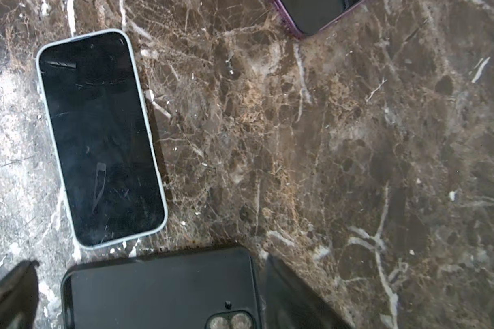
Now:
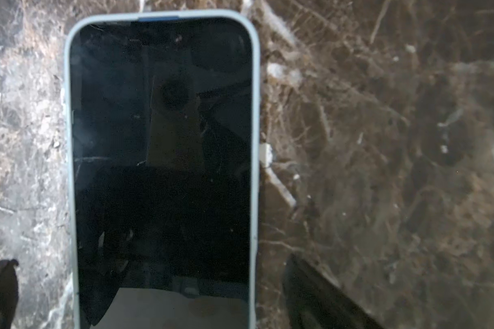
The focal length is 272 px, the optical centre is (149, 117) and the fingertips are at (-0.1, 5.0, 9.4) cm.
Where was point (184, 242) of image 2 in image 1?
[117, 145]
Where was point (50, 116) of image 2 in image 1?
[33, 102]
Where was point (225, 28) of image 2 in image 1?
[113, 37]
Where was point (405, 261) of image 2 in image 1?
[230, 131]
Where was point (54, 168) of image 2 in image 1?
[41, 130]
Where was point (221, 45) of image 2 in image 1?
[113, 45]
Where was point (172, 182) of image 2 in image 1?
[102, 115]
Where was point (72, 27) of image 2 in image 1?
[37, 52]
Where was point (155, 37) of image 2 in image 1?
[80, 48]
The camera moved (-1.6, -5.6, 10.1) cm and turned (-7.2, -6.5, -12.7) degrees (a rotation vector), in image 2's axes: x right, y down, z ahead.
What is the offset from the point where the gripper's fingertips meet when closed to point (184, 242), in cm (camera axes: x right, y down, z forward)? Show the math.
Same point in image 1: (117, 145)
Lens distortion: small
Without the rotation = (117, 145) rotated by (7.2, 6.5, 12.7) degrees = (146, 107)
Shift in y = 107 - 242 = -135 px
Pixels from centre = 107 - 117 = -10 px
Depth = (focal length · move down - pixels from centre · move ahead) / shift = (272 · (-5.6) - (-10) · 10.1) / (-135) = (-1523.2 - (-101)) / (-135) = -1422.2 / (-135) = 10.5 cm
Right of the camera ≈ 1.3 cm
Down from the camera ≈ 4.5 cm
From the fingertips = (right, down, depth) - fingertips = (1.3, 4.5, 10.5) - (-0.1, 5.0, 9.4) = (1.4, -0.5, 1.1) cm
Between the fingers? maybe
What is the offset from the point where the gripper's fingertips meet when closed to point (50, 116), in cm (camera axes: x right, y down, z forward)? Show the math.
Same point in image 1: (33, 102)
Lens distortion: small
Without the rotation = (33, 102) rotated by (7.2, 6.5, 12.7) degrees = (75, 47)
Shift in y = 47 - 116 = -69 px
Pixels from centre = 47 - 117 = -70 px
Depth = (focal length · move down - pixels from centre · move ahead) / shift = (272 · (-5.6) - (-70) · 10.1) / (-69) = (-1523.2 - (-707)) / (-69) = -816.2 / (-69) = 11.8 cm
Right of the camera = (x - centre x) · depth / focal length = (50 - 149) · 11.8 / 272 = -4.3 cm
Down from the camera = (y - centre y) · depth / focal length = (116 - 117) · 11.8 / 272 = 0.0 cm
From the fingertips = (right, down, depth) - fingertips = (-4.3, 0.0, 11.8) - (-0.1, 5.0, 9.4) = (-4.2, -5.0, 2.4) cm
Between the fingers? no
